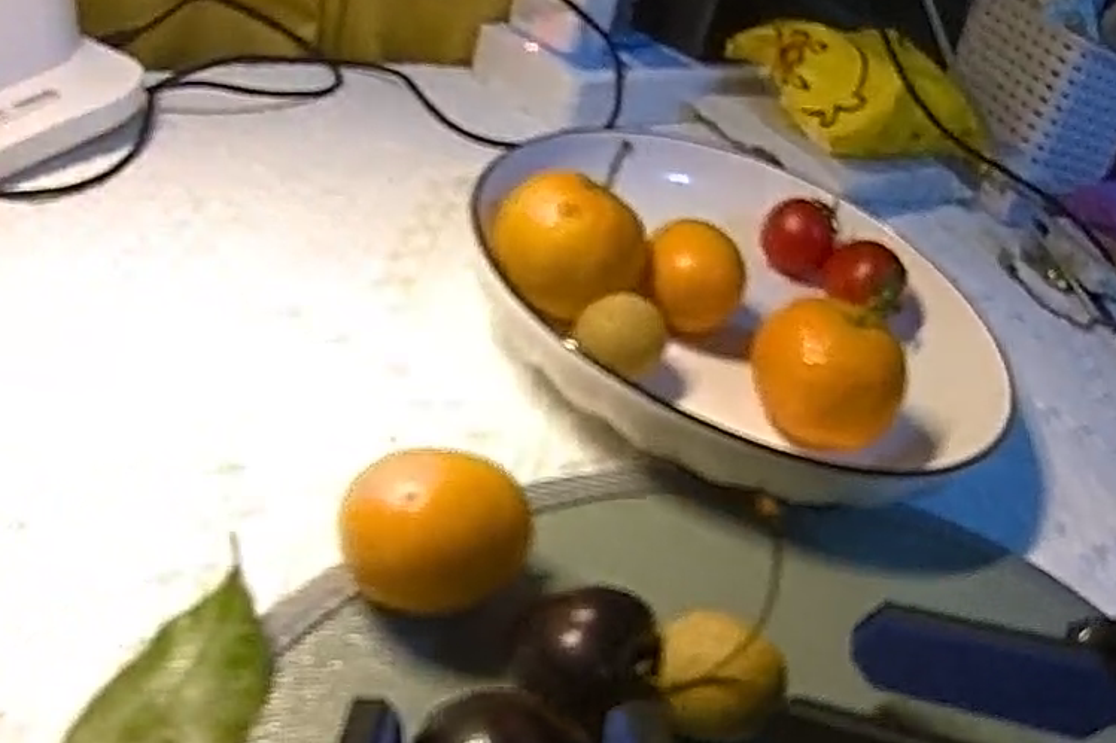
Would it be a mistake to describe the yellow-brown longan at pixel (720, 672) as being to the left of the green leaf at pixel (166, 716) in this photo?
yes
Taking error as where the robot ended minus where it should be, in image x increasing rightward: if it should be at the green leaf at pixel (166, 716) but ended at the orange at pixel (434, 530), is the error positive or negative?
positive
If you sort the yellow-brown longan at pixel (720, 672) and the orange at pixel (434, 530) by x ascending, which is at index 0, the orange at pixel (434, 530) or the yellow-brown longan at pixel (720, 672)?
the orange
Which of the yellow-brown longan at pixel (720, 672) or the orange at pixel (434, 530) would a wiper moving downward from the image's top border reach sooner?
the orange
